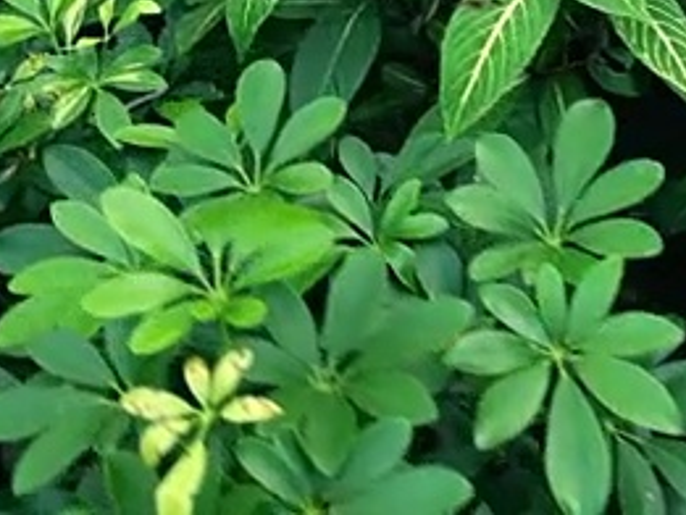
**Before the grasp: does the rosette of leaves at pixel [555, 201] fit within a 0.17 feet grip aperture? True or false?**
False.

